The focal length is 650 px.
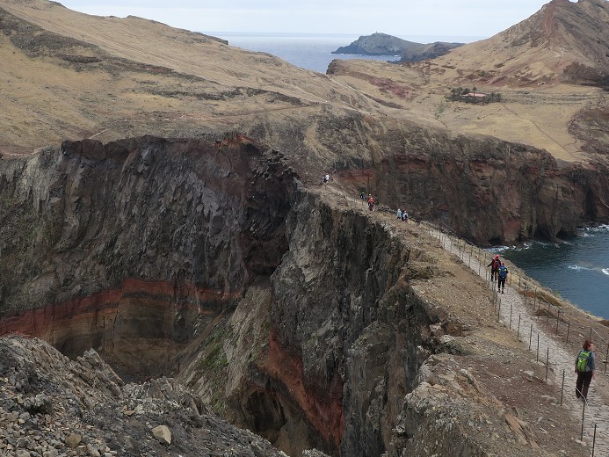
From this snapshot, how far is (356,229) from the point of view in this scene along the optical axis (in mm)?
40122

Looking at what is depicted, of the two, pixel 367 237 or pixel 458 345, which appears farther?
pixel 367 237

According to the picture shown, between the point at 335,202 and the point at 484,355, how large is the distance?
23149 millimetres

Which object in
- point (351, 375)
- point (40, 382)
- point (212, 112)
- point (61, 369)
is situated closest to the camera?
point (40, 382)

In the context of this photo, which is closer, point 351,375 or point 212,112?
point 351,375

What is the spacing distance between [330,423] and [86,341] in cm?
2744

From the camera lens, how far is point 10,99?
69.3 meters

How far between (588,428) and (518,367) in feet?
11.7

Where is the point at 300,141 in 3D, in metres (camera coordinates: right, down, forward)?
(-0.45, -10.04, 73.94)

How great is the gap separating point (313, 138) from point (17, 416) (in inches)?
2533

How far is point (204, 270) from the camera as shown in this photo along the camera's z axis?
5615 centimetres

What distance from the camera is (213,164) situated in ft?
188

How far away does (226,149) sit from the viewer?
5677cm

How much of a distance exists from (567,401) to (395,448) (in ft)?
18.0

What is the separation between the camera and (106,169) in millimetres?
58499

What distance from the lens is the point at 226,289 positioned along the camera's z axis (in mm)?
55202

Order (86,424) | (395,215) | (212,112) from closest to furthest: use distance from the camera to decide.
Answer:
1. (86,424)
2. (395,215)
3. (212,112)

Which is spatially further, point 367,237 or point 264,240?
point 264,240

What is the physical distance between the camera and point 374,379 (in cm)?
3108

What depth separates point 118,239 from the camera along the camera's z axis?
5796cm

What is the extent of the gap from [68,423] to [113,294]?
1784 inches

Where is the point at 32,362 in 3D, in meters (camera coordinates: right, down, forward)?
(-8.16, 4.02, 19.07)

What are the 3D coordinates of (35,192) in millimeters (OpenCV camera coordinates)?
(-24094, -3243, 56282)
